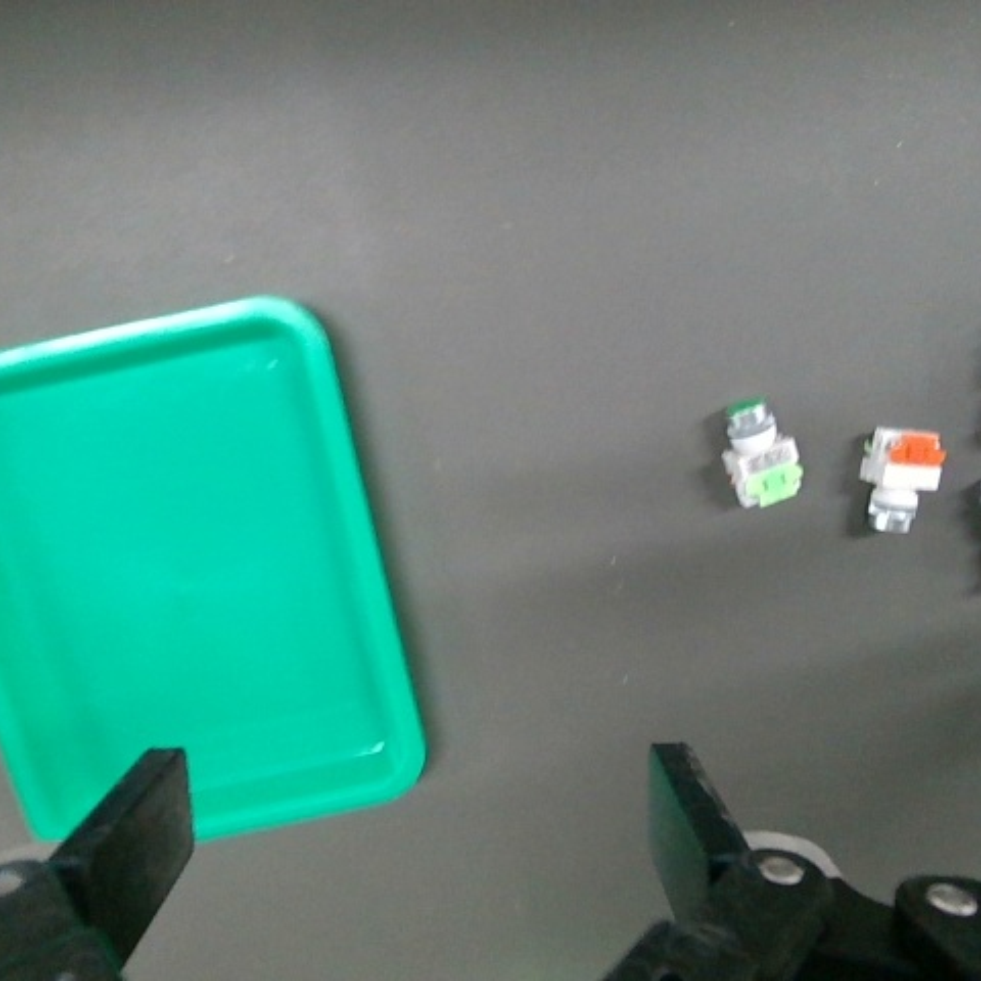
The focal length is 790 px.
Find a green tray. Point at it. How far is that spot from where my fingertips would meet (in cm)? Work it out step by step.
Where the fingertips would meet: pixel (422, 798), depth ≈ 16.4 cm
Green tray: pixel (135, 499), depth ≈ 49.8 cm
Forward = object depth − fingertip depth = 49.8 − 16.4 = 33.4 cm
Right of the fingertips ≈ -20.2 cm
Down from the fingertips ≈ -6.2 cm
Straight-line distance = √(forward² + right² + down²) = √(33.4² + (-20.2)² + (-6.2)²) = 39.5 cm
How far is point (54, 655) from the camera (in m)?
0.519
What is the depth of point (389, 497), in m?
0.506
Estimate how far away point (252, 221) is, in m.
0.466
